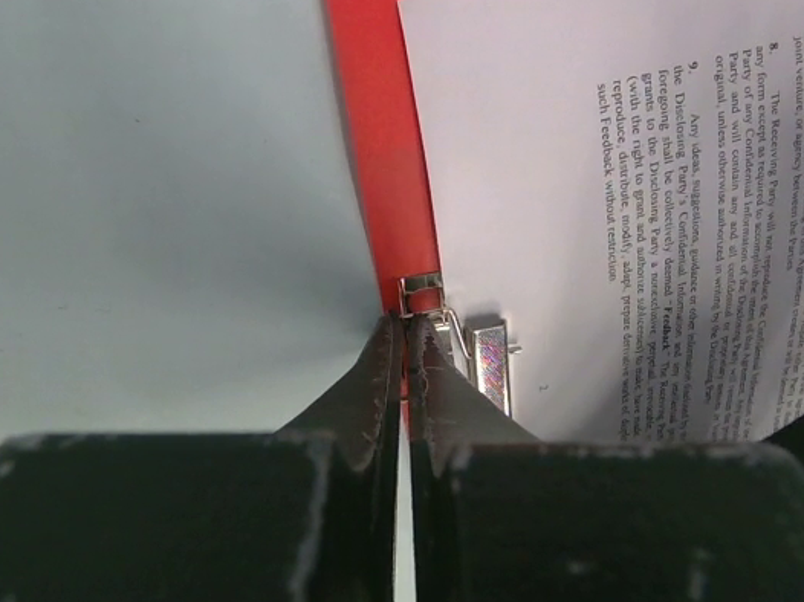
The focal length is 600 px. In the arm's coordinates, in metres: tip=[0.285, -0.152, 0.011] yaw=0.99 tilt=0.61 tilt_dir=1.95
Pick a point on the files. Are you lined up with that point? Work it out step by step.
Files: at (606, 197)
Going straight down, the gripper lands at: (401, 329)
Error right in the image ≈ 0.056 m
Error up in the image ≈ 0.030 m
Image right, in the arm's axes = (cos(yaw), sin(yaw)) = (cos(0.99), sin(0.99)) = (0.549, 0.836)
Image up, in the arm's axes = (-sin(yaw), cos(yaw)) = (-0.836, 0.549)
Move = error right × image right + error up × image up = 0.056 × (0.549, 0.836) + 0.030 × (-0.836, 0.549) = (0.006, 0.063) m
Goal = tip + move = (0.285, -0.152) + (0.006, 0.063) = (0.291, -0.089) m
Distance to move = √(0.006² + 0.063²) = 0.063 m
Lined up (within 0.02 m)? 0.063 ≥ 0.02, so no
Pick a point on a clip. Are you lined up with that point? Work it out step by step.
Clip: at (486, 364)
Going straight down, the gripper lands at: (401, 329)
Error right in the image ≈ 0.024 m
Error up in the image ≈ -0.014 m
Image right, in the arm's axes = (cos(yaw), sin(yaw)) = (cos(0.99), sin(0.99)) = (0.549, 0.836)
Image up, in the arm's axes = (-sin(yaw), cos(yaw)) = (-0.836, 0.549)
Move = error right × image right + error up × image up = 0.024 × (0.549, 0.836) + (-0.014) × (-0.836, 0.549) = (0.025, 0.012) m
Goal = tip + move = (0.285, -0.152) + (0.025, 0.012) = (0.310, -0.140) m
Distance to move = √(0.025² + 0.012²) = 0.028 m
Lined up (within 0.02 m)? 0.028 ≥ 0.02, so no
